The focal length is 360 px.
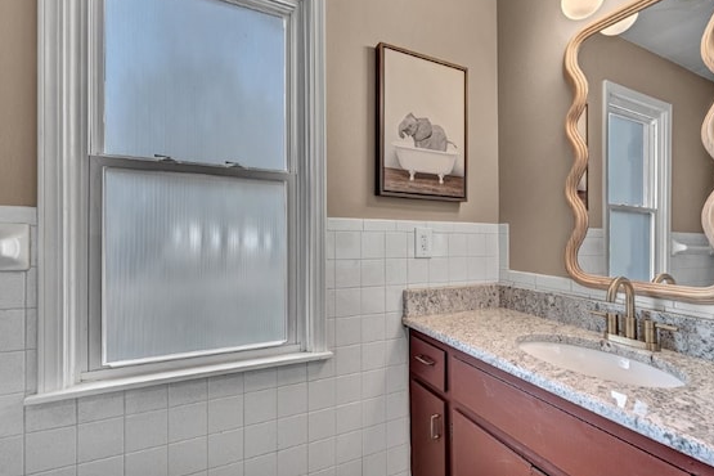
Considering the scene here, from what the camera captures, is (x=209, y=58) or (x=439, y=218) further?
(x=439, y=218)

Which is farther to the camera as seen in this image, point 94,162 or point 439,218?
point 439,218

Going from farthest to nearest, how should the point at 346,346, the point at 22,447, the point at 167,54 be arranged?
the point at 346,346 → the point at 167,54 → the point at 22,447

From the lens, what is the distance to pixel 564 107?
1.56 meters

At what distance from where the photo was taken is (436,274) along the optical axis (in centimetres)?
170

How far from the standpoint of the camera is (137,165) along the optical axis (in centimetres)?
120

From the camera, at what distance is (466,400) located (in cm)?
128

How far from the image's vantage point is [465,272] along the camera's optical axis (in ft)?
5.83

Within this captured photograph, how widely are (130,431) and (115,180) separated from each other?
0.81 meters

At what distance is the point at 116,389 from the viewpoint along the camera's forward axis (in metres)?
1.11

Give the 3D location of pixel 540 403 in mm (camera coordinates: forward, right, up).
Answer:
(1002, 500, -450)

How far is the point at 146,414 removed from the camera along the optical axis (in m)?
1.17

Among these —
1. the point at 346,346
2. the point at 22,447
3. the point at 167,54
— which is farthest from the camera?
the point at 346,346

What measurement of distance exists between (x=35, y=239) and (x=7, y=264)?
0.09 metres

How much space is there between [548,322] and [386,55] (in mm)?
1327

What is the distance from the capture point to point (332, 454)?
1.48 m

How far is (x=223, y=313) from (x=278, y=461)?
0.60m

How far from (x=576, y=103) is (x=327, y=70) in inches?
40.3

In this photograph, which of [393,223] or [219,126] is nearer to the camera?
[219,126]

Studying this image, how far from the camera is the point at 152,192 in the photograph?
4.05ft

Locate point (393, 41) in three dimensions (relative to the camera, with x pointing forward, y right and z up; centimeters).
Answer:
(159, 16, 86)

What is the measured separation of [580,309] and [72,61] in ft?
6.50

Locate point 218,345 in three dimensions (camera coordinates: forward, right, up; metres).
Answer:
(1.33, -0.51, -0.40)
